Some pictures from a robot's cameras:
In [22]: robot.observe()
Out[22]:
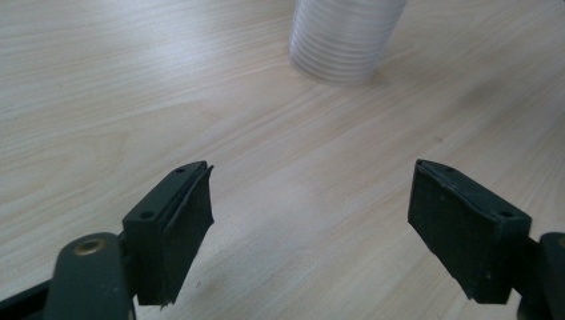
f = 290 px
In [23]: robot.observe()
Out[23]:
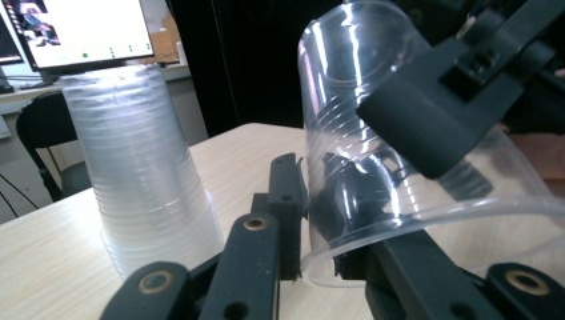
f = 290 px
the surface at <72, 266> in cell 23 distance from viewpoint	296mm
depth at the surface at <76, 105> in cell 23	140mm
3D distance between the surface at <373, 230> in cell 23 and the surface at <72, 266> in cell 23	342mm
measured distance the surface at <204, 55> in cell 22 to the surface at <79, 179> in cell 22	118mm
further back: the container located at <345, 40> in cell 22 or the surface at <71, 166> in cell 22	the container located at <345, 40> in cell 22
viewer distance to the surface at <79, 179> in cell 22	143mm
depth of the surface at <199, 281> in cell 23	65mm
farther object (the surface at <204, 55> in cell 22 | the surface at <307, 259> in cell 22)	the surface at <204, 55> in cell 22
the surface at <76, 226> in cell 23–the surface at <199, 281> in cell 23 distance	390mm
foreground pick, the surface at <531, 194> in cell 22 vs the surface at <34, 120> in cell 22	the surface at <34, 120> in cell 22
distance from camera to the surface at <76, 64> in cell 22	186mm
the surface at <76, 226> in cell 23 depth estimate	365mm
